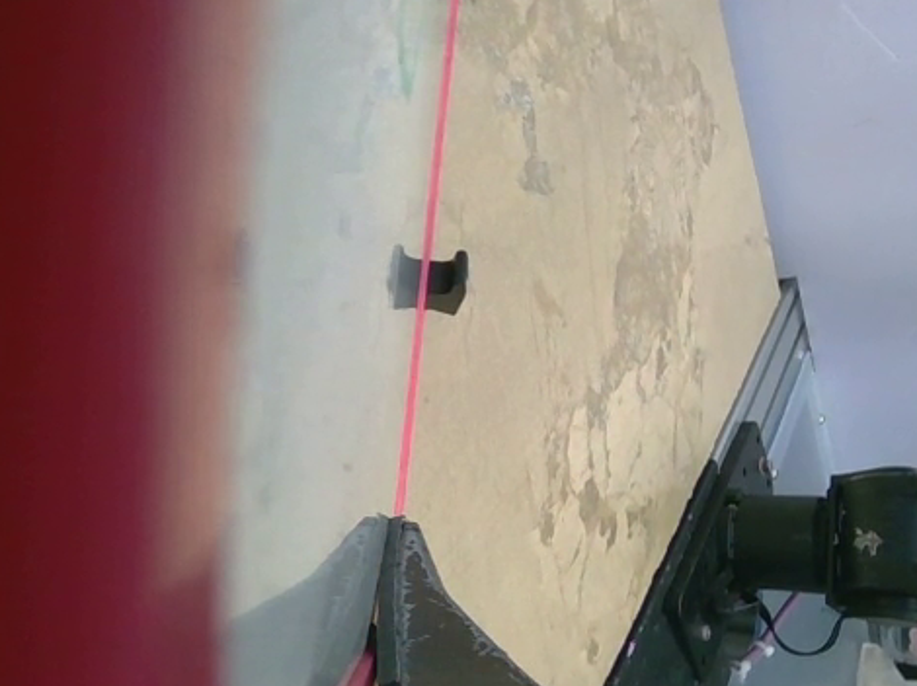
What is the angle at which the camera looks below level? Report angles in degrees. 35
